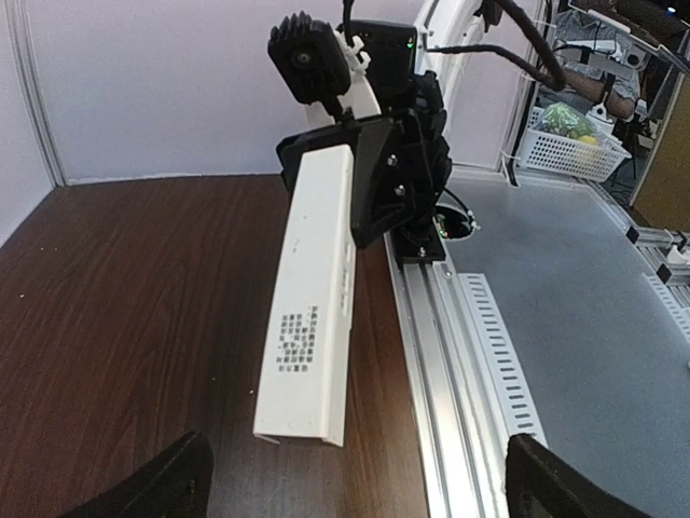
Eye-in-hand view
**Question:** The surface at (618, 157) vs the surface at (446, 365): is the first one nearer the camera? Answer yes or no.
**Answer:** No

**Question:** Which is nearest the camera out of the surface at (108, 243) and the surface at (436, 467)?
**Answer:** surface at (436, 467)

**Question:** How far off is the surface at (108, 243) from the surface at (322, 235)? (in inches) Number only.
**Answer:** 19.2

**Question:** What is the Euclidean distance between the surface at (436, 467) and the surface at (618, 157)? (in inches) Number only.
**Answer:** 33.3

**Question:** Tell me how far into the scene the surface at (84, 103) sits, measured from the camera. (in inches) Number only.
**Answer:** 21.9

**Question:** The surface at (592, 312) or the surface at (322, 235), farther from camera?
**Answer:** surface at (592, 312)

